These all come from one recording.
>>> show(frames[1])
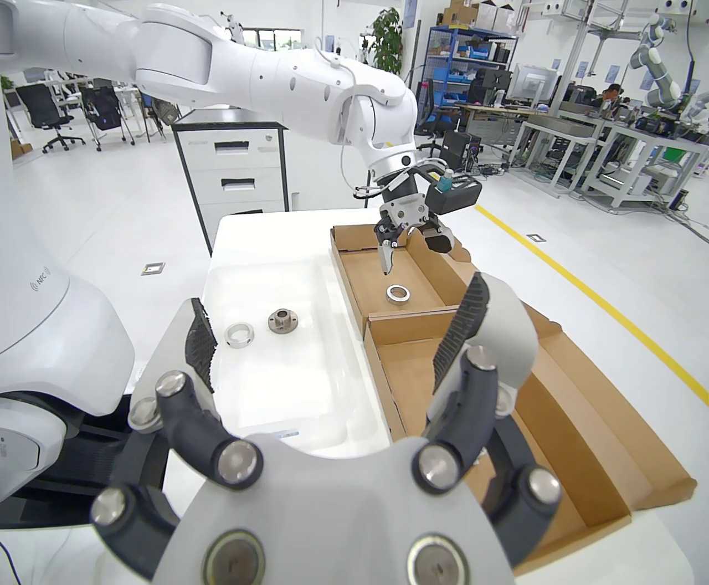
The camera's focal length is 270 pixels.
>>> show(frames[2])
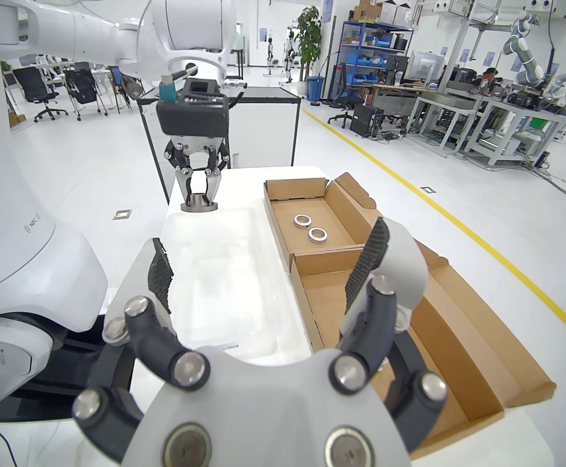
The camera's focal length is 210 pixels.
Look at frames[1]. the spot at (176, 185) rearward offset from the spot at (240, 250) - 6 ft
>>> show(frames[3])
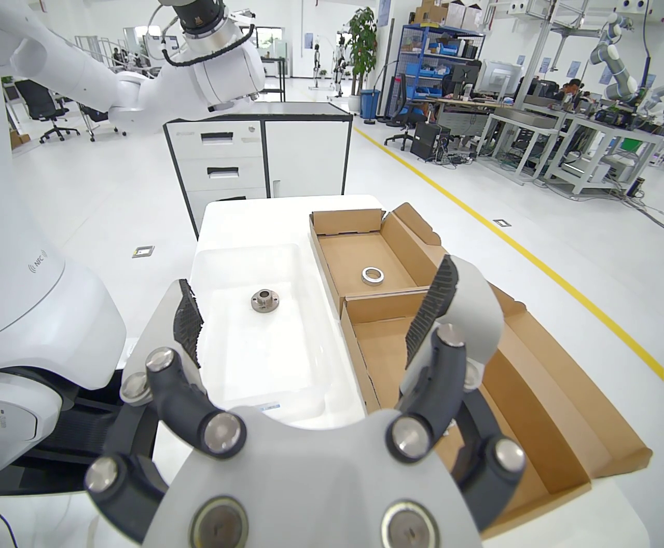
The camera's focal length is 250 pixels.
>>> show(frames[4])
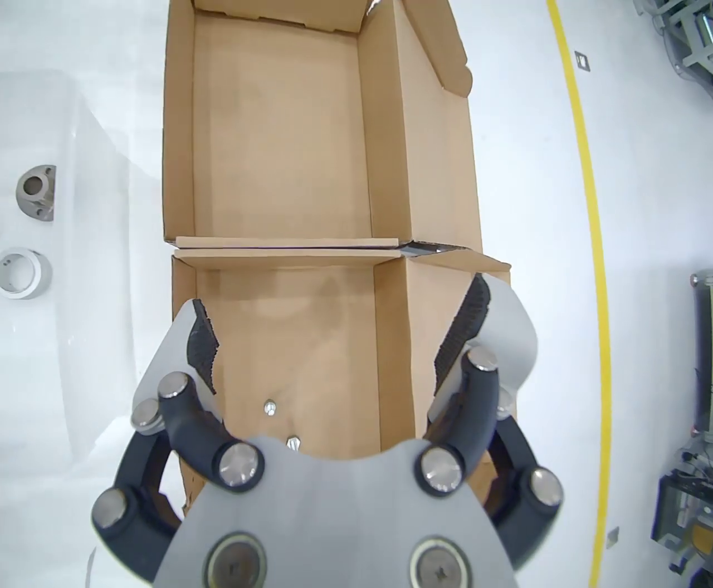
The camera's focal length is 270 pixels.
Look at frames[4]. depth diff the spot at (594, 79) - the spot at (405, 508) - 5 ft
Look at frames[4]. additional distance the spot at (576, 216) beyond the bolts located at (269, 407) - 4 ft
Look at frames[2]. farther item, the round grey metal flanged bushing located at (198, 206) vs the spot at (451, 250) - The spot at (451, 250)
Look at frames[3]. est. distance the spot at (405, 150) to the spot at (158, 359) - 15 ft
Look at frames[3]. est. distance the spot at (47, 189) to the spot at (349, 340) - 11 ft
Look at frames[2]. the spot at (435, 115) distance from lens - 12 ft
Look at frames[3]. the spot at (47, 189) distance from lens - 8 ft
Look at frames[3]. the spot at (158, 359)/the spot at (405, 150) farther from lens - The spot at (405, 150)
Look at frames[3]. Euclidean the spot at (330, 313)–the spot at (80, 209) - 8 ft
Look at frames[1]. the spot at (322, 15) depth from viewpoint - 15 ft
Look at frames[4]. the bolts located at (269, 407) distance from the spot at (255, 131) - 1 ft
